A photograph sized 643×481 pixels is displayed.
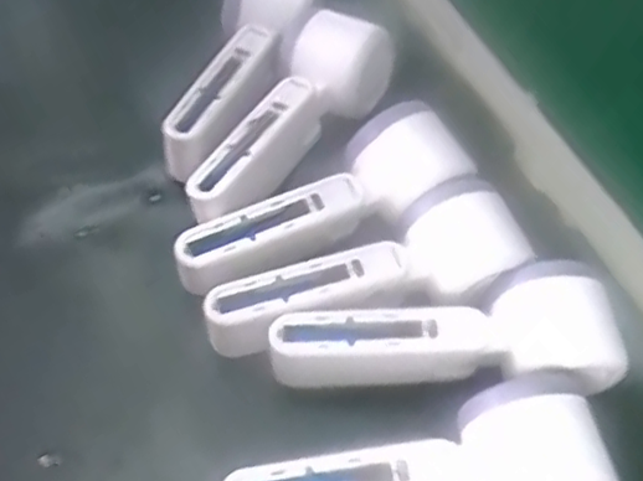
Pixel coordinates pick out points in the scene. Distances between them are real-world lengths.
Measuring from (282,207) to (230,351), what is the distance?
0.08 meters

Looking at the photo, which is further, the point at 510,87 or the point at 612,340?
the point at 510,87

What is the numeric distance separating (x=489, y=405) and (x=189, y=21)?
63.0cm

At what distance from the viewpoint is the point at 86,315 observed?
1.432ft

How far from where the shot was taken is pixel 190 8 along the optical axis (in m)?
0.83

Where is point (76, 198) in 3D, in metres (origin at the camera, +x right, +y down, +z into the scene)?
(-0.141, -0.024, 0.445)

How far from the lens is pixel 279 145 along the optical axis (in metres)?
0.42

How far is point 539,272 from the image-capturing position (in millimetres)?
378

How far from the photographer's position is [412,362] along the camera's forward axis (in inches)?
14.70

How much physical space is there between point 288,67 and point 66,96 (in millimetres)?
449

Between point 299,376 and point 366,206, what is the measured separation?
0.10 metres

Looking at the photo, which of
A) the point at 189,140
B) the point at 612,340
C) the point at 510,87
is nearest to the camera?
the point at 612,340

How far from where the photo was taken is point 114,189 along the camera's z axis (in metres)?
0.44

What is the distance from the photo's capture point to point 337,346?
362 mm

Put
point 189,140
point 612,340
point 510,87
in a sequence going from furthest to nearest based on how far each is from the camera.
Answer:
point 510,87
point 189,140
point 612,340

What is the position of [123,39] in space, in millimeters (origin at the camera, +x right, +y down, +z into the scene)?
(-203, -207, 793)

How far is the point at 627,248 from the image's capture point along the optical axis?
1.458ft

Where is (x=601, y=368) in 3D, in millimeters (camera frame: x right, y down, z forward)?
(129, 59, 361)

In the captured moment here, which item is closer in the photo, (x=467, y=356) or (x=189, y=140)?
(x=467, y=356)

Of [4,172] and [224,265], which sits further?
[4,172]

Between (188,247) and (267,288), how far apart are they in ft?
0.14

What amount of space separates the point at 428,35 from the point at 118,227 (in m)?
0.23

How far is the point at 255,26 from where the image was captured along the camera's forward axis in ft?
1.49
